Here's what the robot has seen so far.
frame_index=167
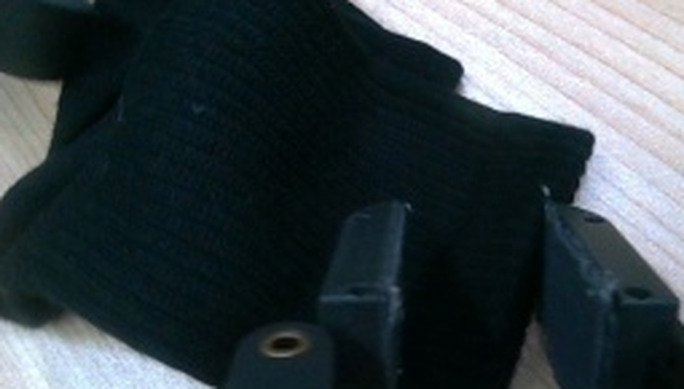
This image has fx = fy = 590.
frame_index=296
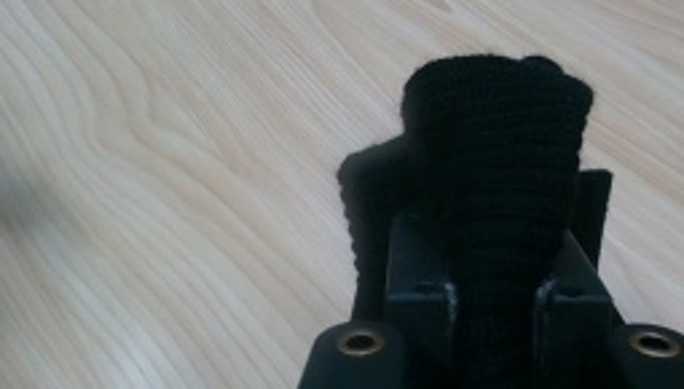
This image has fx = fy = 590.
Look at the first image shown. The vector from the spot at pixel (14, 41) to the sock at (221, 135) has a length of 49 mm.
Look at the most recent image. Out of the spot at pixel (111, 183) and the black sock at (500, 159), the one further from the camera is the spot at pixel (111, 183).
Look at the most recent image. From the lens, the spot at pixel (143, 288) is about 239 mm away.
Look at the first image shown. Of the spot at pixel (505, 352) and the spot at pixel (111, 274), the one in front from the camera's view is the spot at pixel (505, 352).
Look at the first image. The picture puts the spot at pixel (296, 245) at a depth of 97 mm.
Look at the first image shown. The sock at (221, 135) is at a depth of 107 mm.
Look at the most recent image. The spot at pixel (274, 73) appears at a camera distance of 304 mm.
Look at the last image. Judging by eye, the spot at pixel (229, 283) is 236 mm from the camera.
